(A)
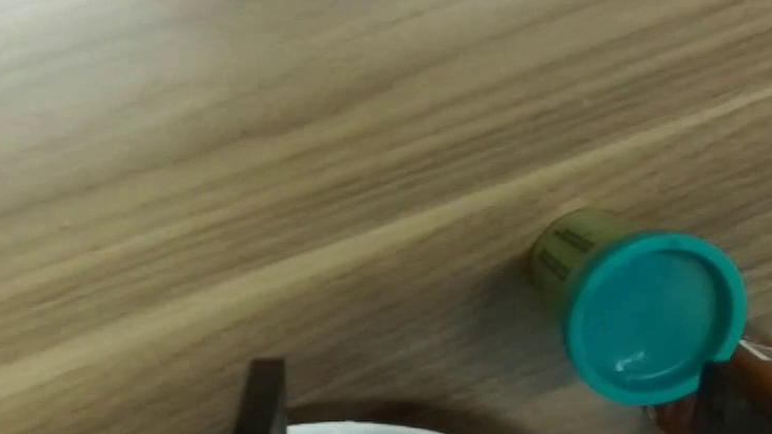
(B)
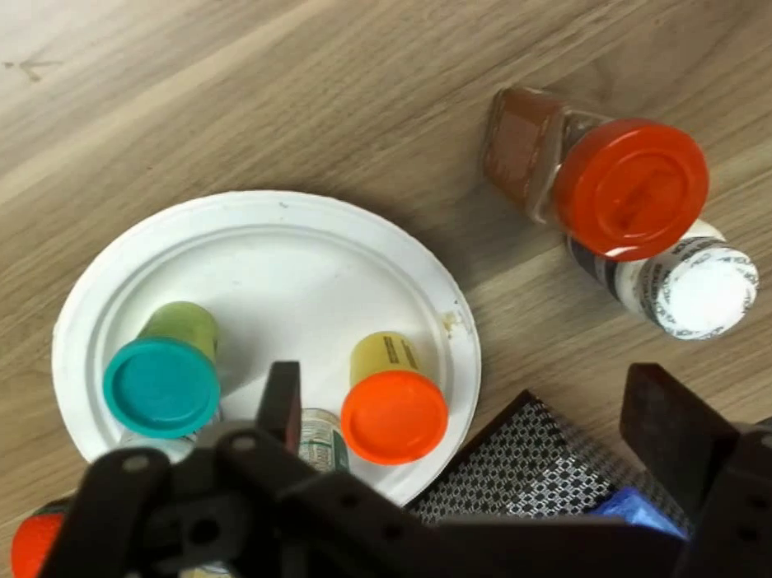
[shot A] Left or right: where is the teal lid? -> right
